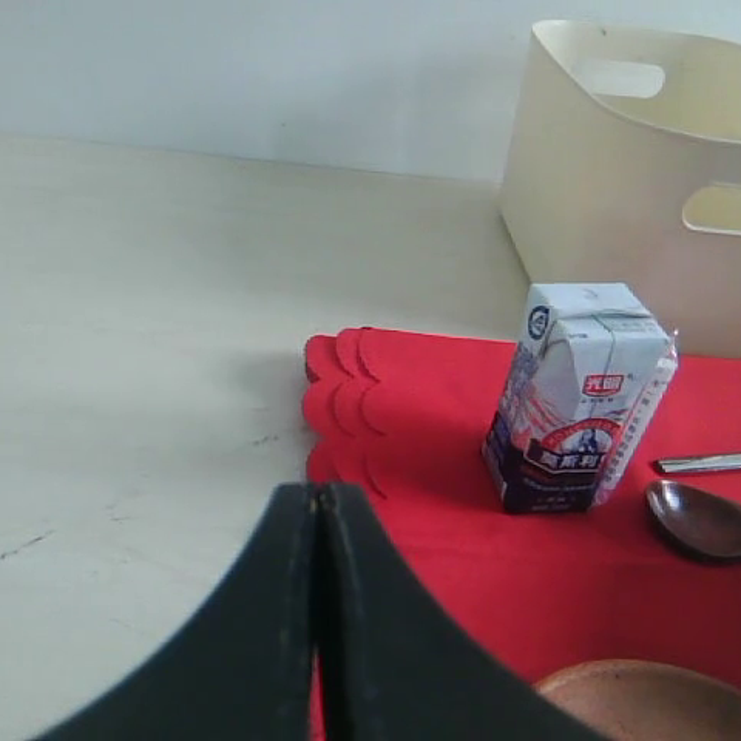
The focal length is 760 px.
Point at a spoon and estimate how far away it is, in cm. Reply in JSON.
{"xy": [713, 524], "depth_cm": 35.2}
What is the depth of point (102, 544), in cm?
32.8
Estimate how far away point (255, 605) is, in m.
0.081
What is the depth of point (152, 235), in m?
0.552
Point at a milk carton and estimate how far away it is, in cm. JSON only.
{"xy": [581, 394], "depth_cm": 30.3}
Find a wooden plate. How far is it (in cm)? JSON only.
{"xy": [667, 703], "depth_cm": 27.7}
